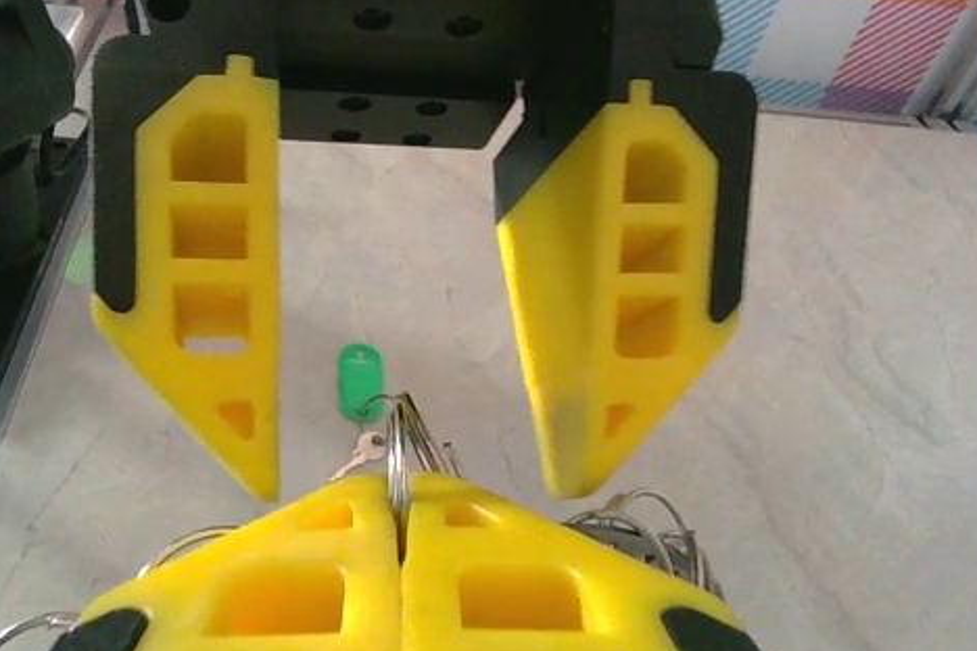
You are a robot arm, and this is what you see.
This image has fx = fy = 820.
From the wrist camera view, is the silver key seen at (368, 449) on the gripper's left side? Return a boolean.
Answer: True
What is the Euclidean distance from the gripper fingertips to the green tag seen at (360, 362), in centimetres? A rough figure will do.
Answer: 33 centimeters.
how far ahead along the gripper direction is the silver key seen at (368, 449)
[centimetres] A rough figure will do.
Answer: 22 centimeters.
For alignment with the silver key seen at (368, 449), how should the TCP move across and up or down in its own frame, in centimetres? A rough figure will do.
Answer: 1 centimeter left and 19 centimeters down.
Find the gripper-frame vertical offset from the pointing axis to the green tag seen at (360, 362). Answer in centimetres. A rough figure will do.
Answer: Shift 18 centimeters down.
